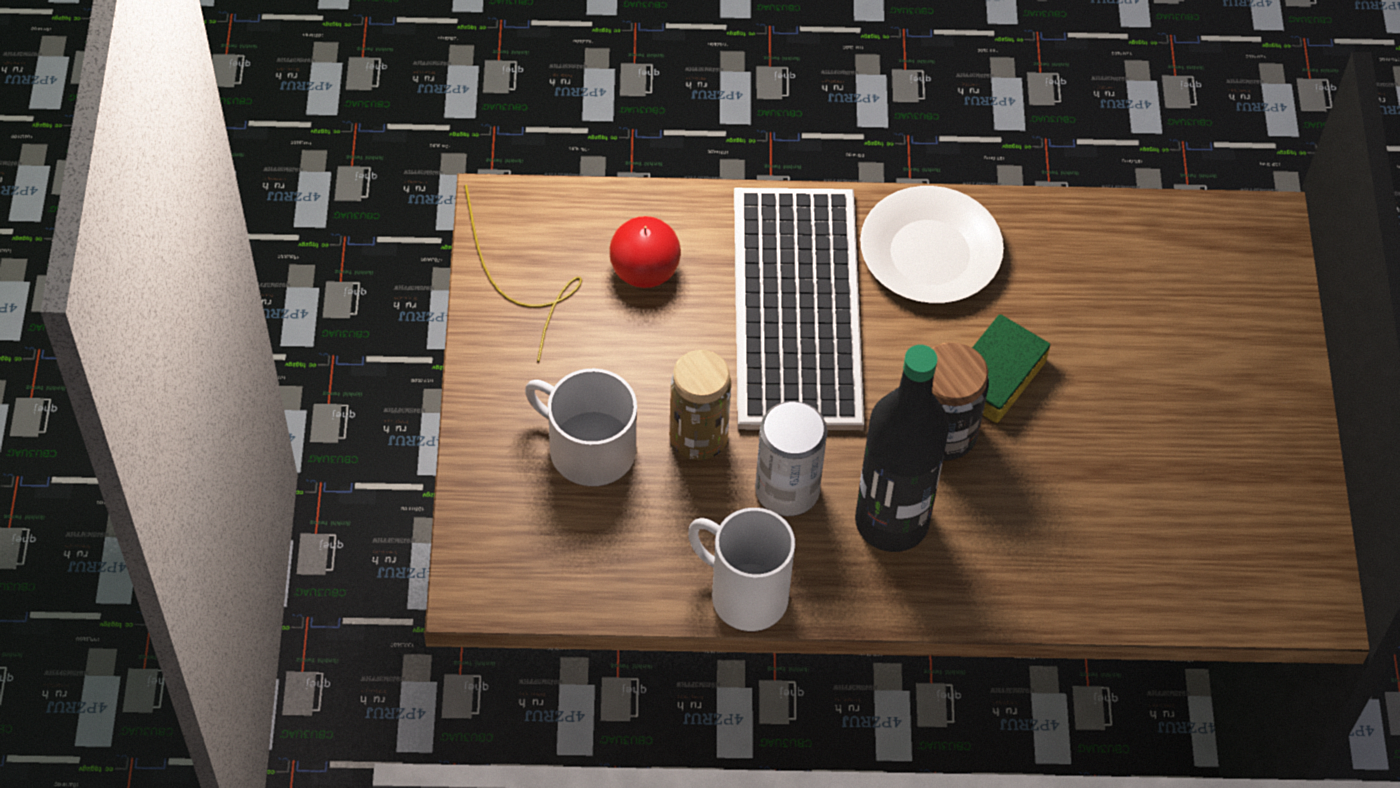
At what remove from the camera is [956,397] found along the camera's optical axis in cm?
259.3

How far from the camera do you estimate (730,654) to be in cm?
333.0

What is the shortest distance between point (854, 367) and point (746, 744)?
71.2 centimetres

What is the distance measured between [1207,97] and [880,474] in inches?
59.57

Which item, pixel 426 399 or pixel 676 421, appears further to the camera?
pixel 426 399

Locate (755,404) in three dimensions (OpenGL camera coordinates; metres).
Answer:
(0.057, -0.011, -2.704)

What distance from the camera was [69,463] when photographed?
345.4 cm

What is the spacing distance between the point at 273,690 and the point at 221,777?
38.9 cm

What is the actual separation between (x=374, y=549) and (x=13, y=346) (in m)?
0.592

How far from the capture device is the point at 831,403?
2.707 meters

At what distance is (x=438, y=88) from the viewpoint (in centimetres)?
380.2

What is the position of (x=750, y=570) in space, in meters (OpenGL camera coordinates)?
(0.050, -0.176, -2.616)

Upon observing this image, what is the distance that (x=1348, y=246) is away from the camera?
8.858 ft

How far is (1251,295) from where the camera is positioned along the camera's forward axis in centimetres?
281.3

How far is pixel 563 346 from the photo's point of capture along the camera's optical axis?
275.6 centimetres

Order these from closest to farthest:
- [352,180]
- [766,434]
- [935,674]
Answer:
[766,434] < [935,674] < [352,180]

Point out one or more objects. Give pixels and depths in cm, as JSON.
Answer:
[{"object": "sponge", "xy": [1009, 363], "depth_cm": 272.0}, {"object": "keyboard", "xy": [797, 304], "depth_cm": 277.5}]

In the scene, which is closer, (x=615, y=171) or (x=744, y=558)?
(x=744, y=558)
